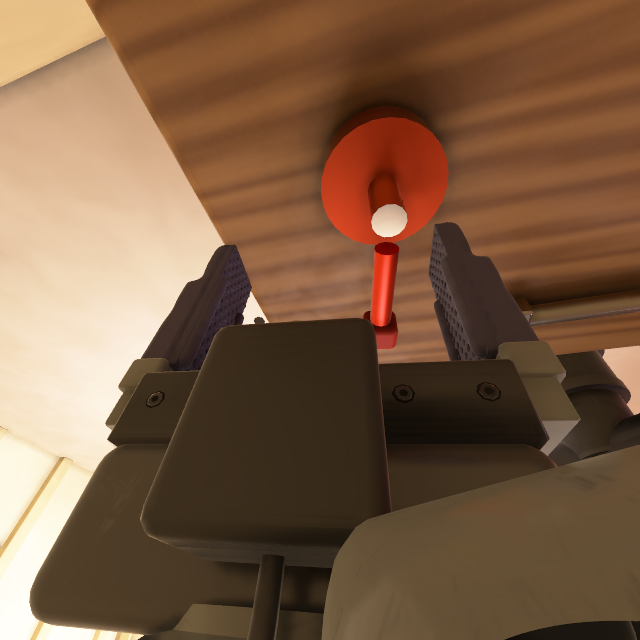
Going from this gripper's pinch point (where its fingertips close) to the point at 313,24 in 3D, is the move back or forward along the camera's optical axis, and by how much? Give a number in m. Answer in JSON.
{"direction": "back", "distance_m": 0.018}

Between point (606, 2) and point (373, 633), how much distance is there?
0.219 meters

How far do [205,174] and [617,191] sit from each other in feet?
0.804

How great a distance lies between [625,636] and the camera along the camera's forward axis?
39 mm

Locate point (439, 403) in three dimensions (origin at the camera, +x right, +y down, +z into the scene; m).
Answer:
(0.026, 0.018, 0.065)

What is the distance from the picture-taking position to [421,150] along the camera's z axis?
0.148 m

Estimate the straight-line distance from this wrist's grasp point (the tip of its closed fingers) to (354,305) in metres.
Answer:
0.104

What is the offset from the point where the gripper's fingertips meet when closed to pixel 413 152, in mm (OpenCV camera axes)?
(39, -50, -6)

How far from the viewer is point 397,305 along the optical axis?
0.825ft

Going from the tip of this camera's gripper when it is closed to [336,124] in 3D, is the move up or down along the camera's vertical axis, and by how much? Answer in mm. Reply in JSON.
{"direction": "up", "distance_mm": 74}

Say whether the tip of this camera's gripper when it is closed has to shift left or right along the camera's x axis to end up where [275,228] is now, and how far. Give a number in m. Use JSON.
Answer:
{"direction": "left", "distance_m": 0.037}

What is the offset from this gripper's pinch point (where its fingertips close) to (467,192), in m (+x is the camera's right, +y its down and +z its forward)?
(0.082, -0.046, 0.029)

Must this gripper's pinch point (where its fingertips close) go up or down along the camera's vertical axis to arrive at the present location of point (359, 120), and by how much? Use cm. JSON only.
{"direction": "up", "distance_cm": 6.6}

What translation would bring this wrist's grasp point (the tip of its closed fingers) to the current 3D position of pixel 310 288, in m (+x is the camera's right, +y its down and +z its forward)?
(-0.015, 0.006, 0.090)

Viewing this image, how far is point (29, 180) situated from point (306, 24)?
1323mm

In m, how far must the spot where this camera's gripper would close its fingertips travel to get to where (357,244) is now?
0.066

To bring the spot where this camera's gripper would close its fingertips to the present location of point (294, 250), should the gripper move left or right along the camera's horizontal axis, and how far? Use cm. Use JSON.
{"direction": "left", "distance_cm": 2.5}

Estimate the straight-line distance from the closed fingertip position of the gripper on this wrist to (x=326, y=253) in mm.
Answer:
68

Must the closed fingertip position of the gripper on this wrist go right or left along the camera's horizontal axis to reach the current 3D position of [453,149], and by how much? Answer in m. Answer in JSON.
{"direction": "right", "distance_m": 0.067}

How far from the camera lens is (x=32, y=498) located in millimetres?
2626
